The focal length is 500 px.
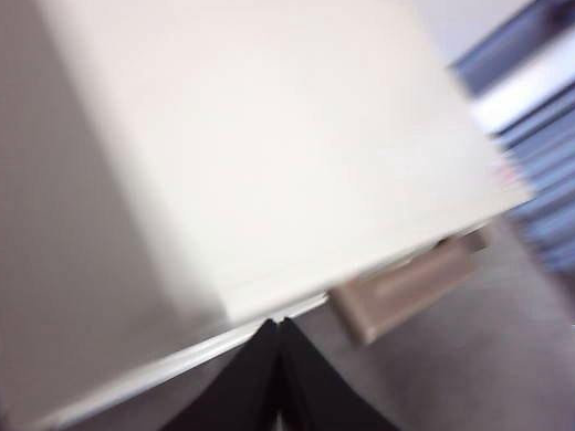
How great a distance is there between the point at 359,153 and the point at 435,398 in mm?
396

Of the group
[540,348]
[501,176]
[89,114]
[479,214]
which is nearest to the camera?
[89,114]

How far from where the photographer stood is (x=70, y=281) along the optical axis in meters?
0.171

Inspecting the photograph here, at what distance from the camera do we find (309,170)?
19.6cm

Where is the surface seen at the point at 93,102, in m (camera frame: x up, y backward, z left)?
(0.032, -0.143, 0.055)

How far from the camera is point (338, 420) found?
7.6 centimetres

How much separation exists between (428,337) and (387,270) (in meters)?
0.386

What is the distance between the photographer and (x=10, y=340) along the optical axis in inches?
8.70

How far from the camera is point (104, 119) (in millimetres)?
142

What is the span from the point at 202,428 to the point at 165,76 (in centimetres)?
12.1

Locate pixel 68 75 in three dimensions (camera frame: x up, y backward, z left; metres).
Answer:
(0.042, -0.148, 0.065)

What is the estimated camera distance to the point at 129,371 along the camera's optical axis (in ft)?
0.521

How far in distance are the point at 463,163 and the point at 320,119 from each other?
131 millimetres

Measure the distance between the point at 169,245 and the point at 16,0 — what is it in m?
0.096

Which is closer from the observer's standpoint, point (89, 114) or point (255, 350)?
point (255, 350)

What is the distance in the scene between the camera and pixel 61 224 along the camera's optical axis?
0.167 meters

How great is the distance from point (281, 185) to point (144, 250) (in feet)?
0.193

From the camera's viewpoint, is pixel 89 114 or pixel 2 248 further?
pixel 2 248

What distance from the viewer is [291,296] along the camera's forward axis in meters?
0.162

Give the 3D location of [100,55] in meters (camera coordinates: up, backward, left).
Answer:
(0.048, -0.150, 0.056)

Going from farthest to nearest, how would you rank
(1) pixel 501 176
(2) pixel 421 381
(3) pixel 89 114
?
1. (2) pixel 421 381
2. (1) pixel 501 176
3. (3) pixel 89 114

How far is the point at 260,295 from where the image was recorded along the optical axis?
151 mm

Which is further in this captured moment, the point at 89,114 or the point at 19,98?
the point at 19,98
